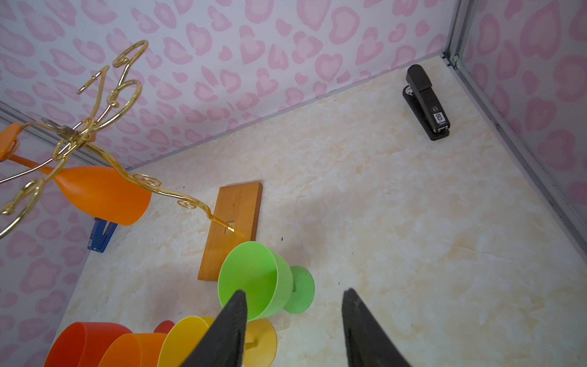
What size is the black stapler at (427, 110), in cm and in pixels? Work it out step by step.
True size: about 14.9 cm
Edge pixels: (407, 70), (441, 138)
Size in pixels = sqrt((441 - 407)^2 + (138 - 70)^2) = 76 px
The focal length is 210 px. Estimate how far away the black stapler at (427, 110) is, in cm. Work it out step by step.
Distance = focal length * true size / size in pixels = 210 * 14.9 / 76 = 41.2 cm
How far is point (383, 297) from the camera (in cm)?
32.5
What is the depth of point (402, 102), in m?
0.474
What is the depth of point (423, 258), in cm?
32.9
